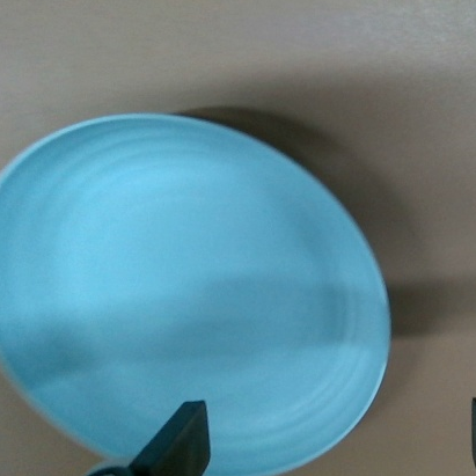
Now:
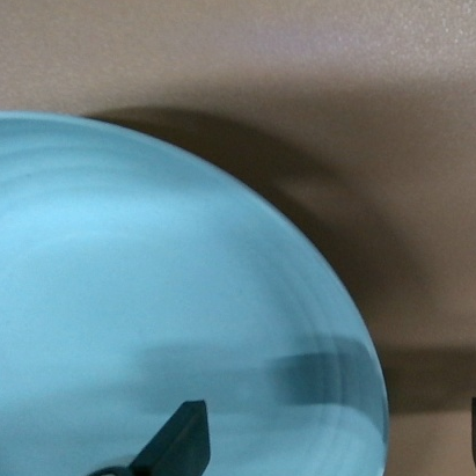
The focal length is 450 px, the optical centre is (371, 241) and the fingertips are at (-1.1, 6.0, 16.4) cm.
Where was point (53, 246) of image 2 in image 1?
[145, 207]
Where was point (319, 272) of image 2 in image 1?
[343, 226]
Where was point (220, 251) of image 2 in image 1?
[268, 208]
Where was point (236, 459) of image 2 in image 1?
[278, 366]
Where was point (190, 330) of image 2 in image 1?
[243, 267]
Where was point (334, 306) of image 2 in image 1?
[351, 249]
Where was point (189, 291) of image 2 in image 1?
[243, 238]
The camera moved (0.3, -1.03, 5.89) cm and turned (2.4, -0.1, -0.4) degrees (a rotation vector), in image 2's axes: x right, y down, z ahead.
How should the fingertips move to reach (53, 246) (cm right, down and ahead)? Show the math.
Match in image 1: (145, 207)
Lens distortion: small
With the camera's turn undone = (145, 207) rotated by (-2.4, 0.1, 0.4) degrees = (147, 224)
Shift in x = 147 − 53 = 94 px
Pixels from centre = 147 − 371 = -224 px
Depth = (focal length × move right − pixels from centre × move ahead) ÷ shift = (450 × 0.3 − (-224) × 5.89) ÷ 94 = (135 − (-1319.36)) ÷ 94 = 1454.36 ÷ 94 = 15.5 cm
Right of the camera = (x − centre x) × depth ÷ focal length = (53 − 371) × 15.5 ÷ 450 = -11.0 cm
Down from the camera = (y − centre y) × depth ÷ focal length = (246 − 241) × 15.5 ÷ 450 = 0.2 cm
From the fingertips = (right, down, depth) − fingertips = (-11.0, 0.2, 15.5) − (-1.1, 6.0, 16.4) = (-9.9, -5.8, -0.9) cm
Would the fingertips close on that exact spot? no
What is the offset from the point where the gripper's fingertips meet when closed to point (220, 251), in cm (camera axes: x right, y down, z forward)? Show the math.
Match in image 1: (268, 208)
Lens distortion: small
With the camera's turn undone = (268, 208) rotated by (-2.4, 0.1, 0.4) degrees = (269, 226)
Shift in x = 269 − 220 = 49 px
Pixels from centre = 269 − 371 = -102 px
Depth = (focal length × move right − pixels from centre × move ahead) ÷ shift = (450 × 0.3 − (-102) × 5.89) ÷ 49 = (135 − (-600.78)) ÷ 49 = 735.78 ÷ 49 = 15.0 cm
Right of the camera = (x − centre x) × depth ÷ focal length = (220 − 371) × 15.0 ÷ 450 = -5.0 cm
Down from the camera = (y − centre y) × depth ÷ focal length = (251 − 241) × 15.0 ÷ 450 = 0.3 cm
From the fingertips = (right, down, depth) − fingertips = (-5.0, 0.3, 15.0) − (-1.1, 6.0, 16.4) = (-3.9, -5.7, -1.4) cm
Would the fingertips close on that exact spot? no
